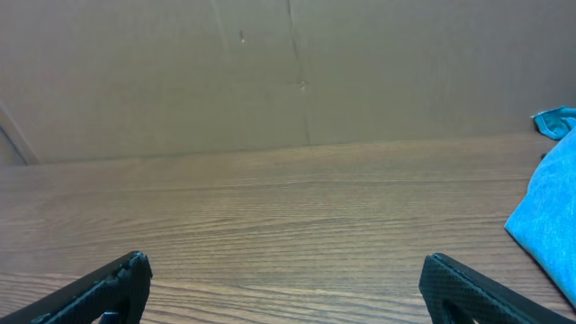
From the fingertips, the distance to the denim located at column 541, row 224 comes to 33.9 cm.
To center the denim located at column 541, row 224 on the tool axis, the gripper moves 26.6 cm right and 11.4 cm down.
